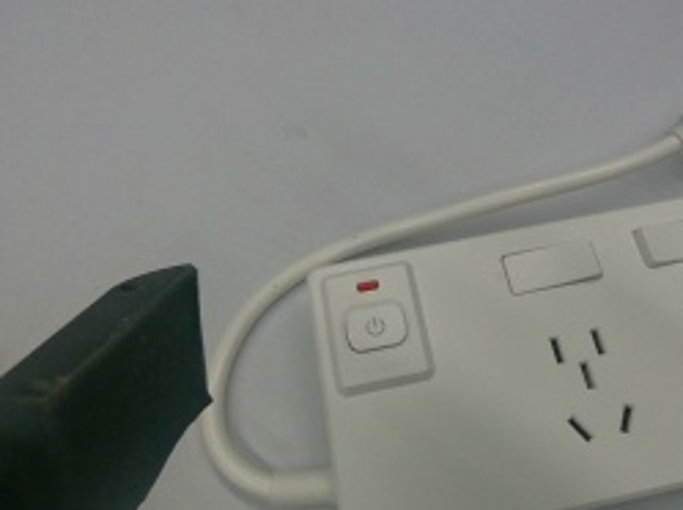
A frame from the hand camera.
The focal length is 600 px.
To close the gap between the power button at [374, 322] and the power strip by moving only the power button at [374, 322], which way should the arm slide it in the image, right or left? Answer: right
If a box is put right beside the power button at [374, 322] on its right-hand side in the picture, is it horizontally closer to the power strip than the power button at [374, 322] is? Answer: yes
